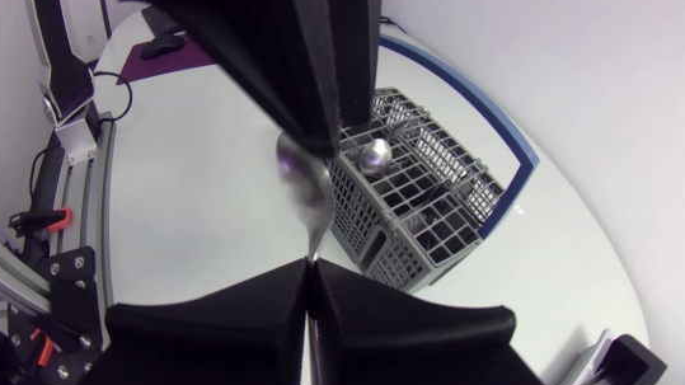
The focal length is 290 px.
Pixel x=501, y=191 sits 28cm from the camera.
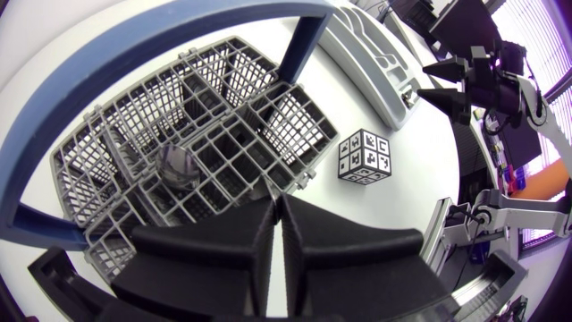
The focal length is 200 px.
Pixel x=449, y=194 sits 41cm from the camera.
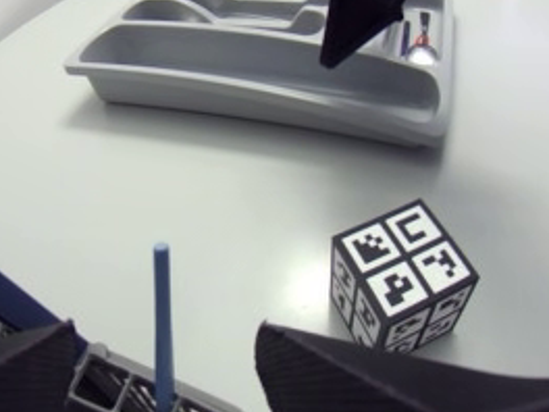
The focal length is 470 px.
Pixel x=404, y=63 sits 39cm from the camera.
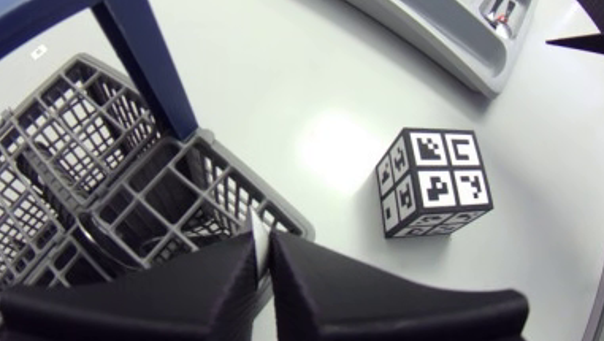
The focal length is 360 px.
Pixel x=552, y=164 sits 32cm from the camera.
